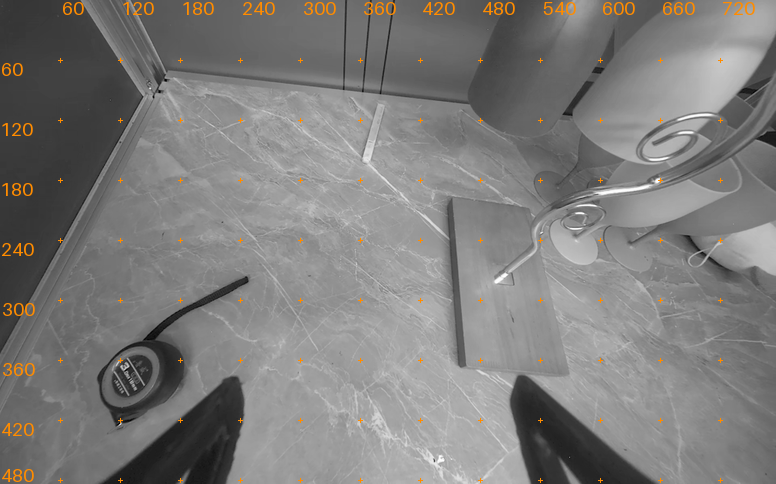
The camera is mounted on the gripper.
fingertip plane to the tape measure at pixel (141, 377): 10.0 cm
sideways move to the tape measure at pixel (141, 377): left 20.3 cm
